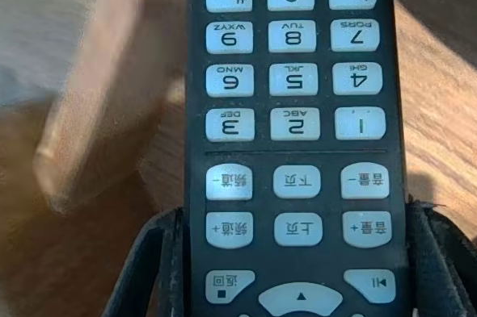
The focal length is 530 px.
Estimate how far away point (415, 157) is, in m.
0.191
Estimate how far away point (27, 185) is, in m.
0.167
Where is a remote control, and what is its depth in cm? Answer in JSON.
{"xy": [294, 94], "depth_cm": 9.4}
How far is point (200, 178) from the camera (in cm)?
9.2
